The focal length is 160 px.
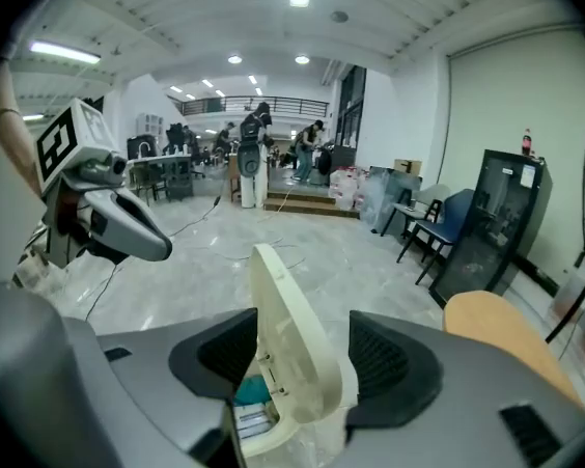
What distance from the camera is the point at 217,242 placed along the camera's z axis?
4.436 ft

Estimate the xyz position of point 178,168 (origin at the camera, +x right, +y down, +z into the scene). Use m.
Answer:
(-2.022, -1.154, 2.355)

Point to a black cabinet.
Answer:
(494, 223)

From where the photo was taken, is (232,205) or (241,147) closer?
(241,147)

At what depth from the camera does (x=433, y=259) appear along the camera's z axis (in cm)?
87.1

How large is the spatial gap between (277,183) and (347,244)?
1.992 meters

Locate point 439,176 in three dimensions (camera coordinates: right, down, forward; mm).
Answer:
(1826, -736, 1428)

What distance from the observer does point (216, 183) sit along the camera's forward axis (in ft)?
8.877

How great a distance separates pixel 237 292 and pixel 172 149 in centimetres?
290.4

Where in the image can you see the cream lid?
(285, 318)

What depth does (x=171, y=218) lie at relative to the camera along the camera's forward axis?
1747 mm

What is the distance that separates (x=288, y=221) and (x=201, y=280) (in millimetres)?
1226

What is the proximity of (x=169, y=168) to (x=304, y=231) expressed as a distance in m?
2.711

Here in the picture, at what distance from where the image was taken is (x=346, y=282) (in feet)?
3.304

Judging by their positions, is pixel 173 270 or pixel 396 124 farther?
pixel 396 124

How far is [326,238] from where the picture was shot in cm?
160.0

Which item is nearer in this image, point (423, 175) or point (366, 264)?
point (366, 264)

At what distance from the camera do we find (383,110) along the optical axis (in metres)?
2.200

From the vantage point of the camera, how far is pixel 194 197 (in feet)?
8.598
